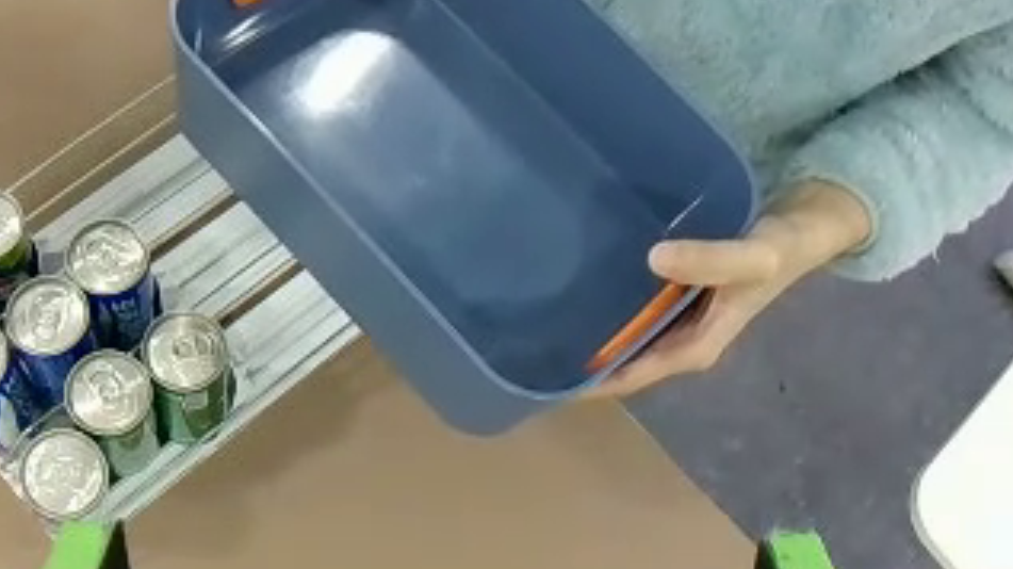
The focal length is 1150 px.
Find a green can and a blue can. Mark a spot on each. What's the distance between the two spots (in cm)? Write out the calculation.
Green can: pixel (190, 369), depth ≈ 66.7 cm
Blue can: pixel (49, 311), depth ≈ 66.6 cm
Gap in the image plane ≈ 9.3 cm
Depth gap = 66.7 - 66.6 = 0.1 cm
Straight-line distance = sqrt(gap in the image plane^2 + depth gap^2) = sqrt(9.3^2 + 0.1^2) = 9.3 cm
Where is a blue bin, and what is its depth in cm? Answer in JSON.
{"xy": [410, 97], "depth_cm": 66.3}
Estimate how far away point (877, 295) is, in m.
1.969
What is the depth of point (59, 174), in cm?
85.8
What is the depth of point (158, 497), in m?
0.767
